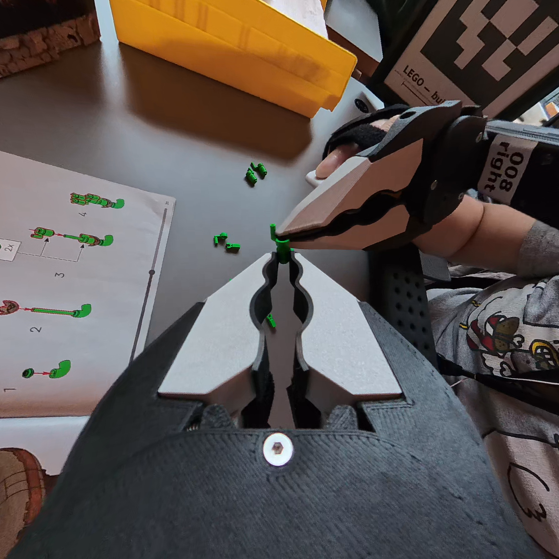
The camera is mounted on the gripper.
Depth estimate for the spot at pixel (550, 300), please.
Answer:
29.5 centimetres
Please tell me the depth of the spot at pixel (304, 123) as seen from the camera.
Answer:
38.7 centimetres
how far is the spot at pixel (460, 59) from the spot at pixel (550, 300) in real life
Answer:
40.4 centimetres
